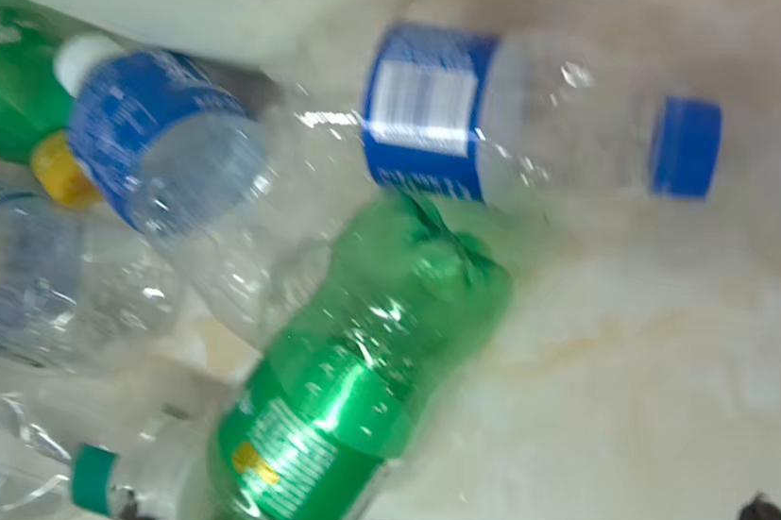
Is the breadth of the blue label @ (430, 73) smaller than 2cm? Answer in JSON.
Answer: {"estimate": false}
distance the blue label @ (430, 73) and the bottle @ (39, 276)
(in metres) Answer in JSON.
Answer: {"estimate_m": 0.179}
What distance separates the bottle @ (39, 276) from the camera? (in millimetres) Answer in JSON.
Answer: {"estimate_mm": 255}
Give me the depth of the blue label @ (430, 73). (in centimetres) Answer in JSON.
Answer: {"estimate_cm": 20.5}
